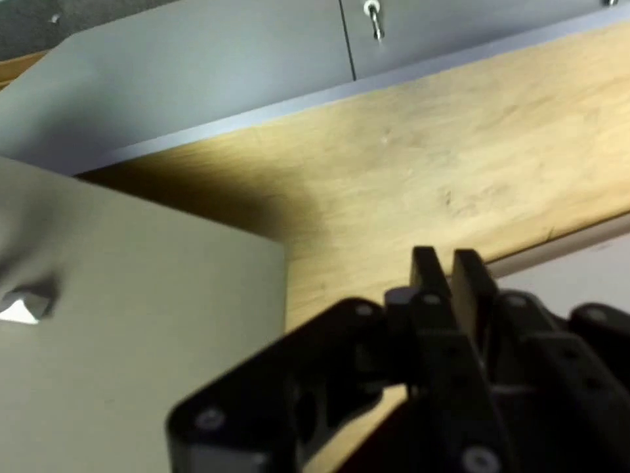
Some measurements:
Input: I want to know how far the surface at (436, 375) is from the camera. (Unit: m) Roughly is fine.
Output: 0.09
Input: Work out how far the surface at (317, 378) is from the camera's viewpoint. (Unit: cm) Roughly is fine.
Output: 10
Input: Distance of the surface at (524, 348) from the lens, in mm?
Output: 102
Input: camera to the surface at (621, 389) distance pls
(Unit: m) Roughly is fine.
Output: 0.08
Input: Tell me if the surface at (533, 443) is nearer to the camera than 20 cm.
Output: Yes
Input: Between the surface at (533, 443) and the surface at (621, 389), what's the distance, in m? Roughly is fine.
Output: 0.02
